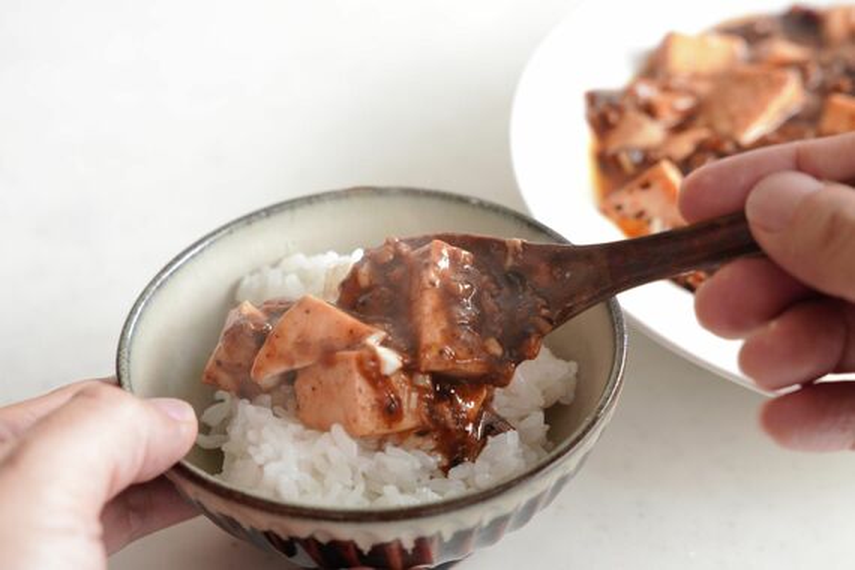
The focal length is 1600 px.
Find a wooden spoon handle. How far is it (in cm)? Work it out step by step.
Position in the image: (677, 251)
Edge pixels: (608, 269), (750, 233)
Span in the image = sqrt((750 - 608)^2 + (269 - 233)^2) = 146 px
Actual span: about 3.5 cm
Distance = focal length * actual span / span in the image = 1600 * 3.5 / 146 = 38.4 cm
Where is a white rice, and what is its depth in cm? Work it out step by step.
Position in the image: (360, 461)
Edge pixels: (204, 413), (549, 443)
Span in the image = sqrt((549 - 204)^2 + (443 - 413)^2) = 346 px
Actual span: about 8.3 cm
Distance = focal length * actual span / span in the image = 1600 * 8.3 / 346 = 38.4 cm
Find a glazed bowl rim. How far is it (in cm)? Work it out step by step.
Position in the image: (386, 510)
Edge pixels: (125, 330), (615, 398)
Span in the image = sqrt((615 - 125)^2 + (398 - 330)^2) = 495 px
Actual span: about 11.1 cm
Distance = focal length * actual span / span in the image = 1600 * 11.1 / 495 = 35.9 cm
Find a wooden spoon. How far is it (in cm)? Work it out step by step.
Position in the image: (609, 261)
Edge pixels: (405, 240), (759, 249)
Span in the image = sqrt((759 - 405)^2 + (249 - 240)^2) = 354 px
Actual span: about 8.5 cm
Distance = focal length * actual span / span in the image = 1600 * 8.5 / 354 = 38.4 cm
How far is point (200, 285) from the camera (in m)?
0.417
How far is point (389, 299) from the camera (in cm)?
39.7
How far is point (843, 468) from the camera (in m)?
0.445
